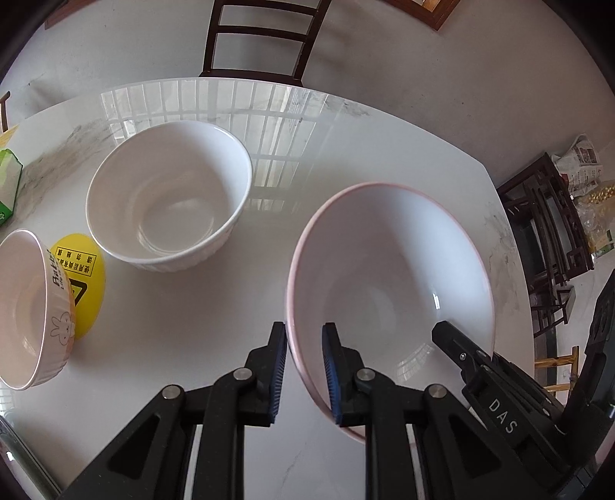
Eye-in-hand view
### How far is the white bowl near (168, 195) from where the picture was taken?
7.1 inches

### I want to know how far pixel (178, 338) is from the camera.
5.9 inches

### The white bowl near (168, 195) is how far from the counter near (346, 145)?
8.5 inches

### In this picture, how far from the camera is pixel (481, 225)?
12.3 inches

